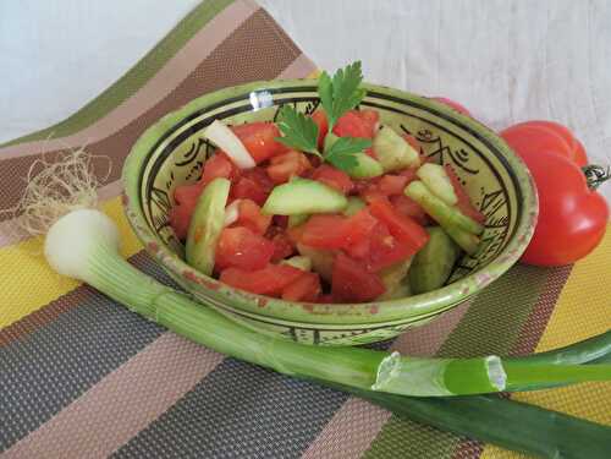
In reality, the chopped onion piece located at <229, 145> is 0.4 inches wide.
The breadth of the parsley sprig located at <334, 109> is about 1.7 inches.
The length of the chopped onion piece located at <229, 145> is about 1.1 inches.
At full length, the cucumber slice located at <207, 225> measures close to 1.6 inches.
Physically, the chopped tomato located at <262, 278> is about 1.3 inches in length.
